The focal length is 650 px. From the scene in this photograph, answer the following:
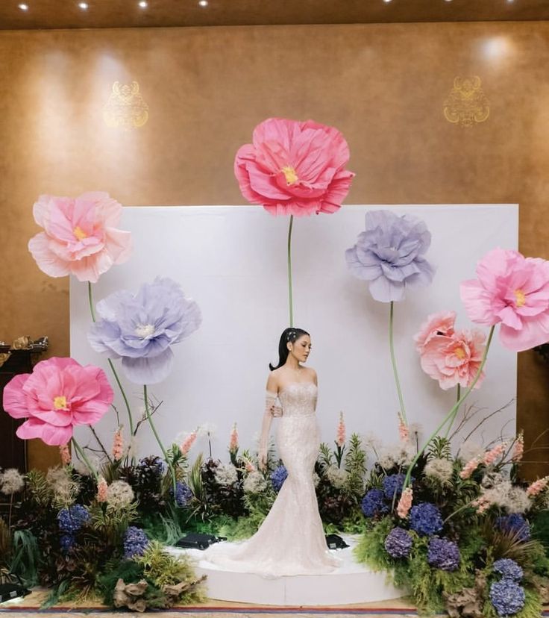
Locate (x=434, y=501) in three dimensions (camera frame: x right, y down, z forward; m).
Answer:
(0.95, 1.14, 3.88)

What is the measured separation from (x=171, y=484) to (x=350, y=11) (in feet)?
12.8

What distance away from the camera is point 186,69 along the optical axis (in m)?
5.45

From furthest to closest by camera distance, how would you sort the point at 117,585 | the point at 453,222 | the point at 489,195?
the point at 489,195
the point at 453,222
the point at 117,585

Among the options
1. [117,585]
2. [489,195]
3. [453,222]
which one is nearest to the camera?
[117,585]

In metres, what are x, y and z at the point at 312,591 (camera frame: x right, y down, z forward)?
(0.21, 1.54, 3.55)

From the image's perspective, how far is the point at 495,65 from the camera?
17.7 feet

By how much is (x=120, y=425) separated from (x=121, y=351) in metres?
0.71

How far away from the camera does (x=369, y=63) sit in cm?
540

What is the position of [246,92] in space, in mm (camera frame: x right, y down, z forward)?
(-233, -1806, 5422)

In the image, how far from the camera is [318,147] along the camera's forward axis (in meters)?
3.93

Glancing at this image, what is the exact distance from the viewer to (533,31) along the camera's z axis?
5.42m

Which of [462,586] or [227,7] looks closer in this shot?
[462,586]

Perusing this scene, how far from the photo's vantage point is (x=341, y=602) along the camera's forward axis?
3.57 meters

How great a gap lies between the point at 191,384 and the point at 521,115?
11.5 ft

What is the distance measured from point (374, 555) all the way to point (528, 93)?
3.94 m

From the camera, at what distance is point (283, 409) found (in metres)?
3.90

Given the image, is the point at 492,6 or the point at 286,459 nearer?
the point at 286,459

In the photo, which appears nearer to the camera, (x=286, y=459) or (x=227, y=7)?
(x=286, y=459)

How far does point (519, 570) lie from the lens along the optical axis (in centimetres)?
346

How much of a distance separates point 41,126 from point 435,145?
131 inches

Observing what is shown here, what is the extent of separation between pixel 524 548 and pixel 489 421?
3.35 ft

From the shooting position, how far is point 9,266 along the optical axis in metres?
5.53
